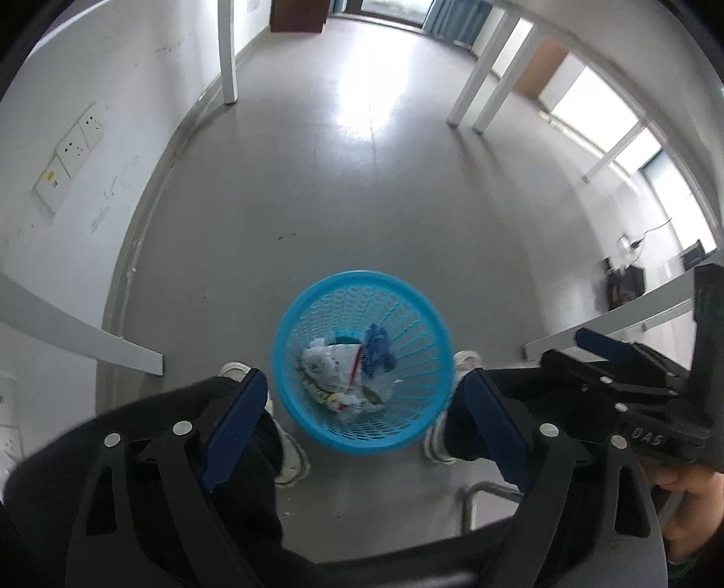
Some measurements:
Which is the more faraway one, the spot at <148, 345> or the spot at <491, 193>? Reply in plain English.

The spot at <491, 193> is more distant.

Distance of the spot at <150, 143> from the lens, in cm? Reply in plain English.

I'd estimate 56.8 centimetres.

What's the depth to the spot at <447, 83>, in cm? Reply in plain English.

Looks like 136.3 centimetres.

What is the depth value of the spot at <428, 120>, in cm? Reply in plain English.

Approximately 108.1 centimetres.

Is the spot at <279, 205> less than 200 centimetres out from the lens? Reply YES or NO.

YES

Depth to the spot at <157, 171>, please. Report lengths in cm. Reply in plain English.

Close to 64.6 centimetres.

